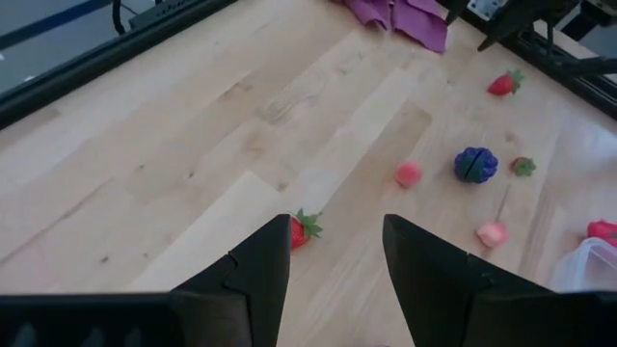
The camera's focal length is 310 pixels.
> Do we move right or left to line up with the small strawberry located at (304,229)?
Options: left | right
left
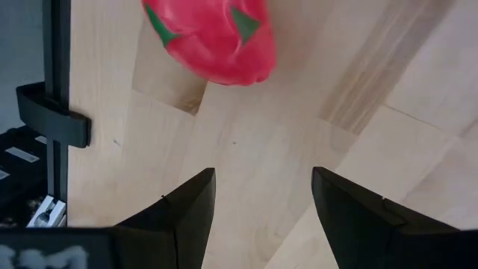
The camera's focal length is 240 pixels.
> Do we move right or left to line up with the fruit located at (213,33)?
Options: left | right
left
